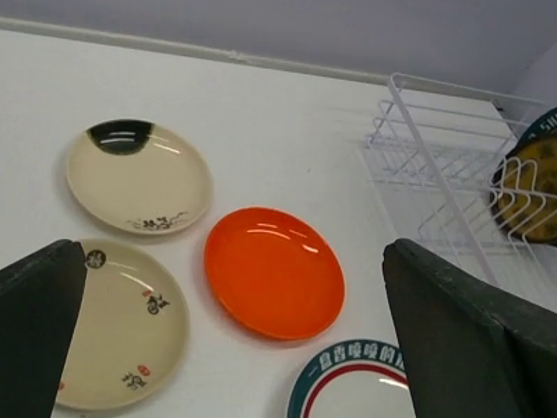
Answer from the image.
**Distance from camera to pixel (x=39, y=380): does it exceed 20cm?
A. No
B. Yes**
A. No

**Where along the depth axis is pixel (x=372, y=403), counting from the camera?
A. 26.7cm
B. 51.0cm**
B. 51.0cm

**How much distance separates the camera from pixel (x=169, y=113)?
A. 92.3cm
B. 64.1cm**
B. 64.1cm

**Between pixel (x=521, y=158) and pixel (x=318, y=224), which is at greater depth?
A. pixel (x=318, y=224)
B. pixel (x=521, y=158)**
B. pixel (x=521, y=158)

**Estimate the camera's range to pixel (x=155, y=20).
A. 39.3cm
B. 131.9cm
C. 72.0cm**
C. 72.0cm

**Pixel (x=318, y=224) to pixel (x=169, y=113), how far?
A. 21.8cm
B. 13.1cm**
A. 21.8cm

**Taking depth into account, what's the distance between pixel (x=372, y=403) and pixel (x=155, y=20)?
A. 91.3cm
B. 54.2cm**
B. 54.2cm

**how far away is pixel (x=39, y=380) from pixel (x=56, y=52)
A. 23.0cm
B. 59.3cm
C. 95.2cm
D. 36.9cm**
B. 59.3cm

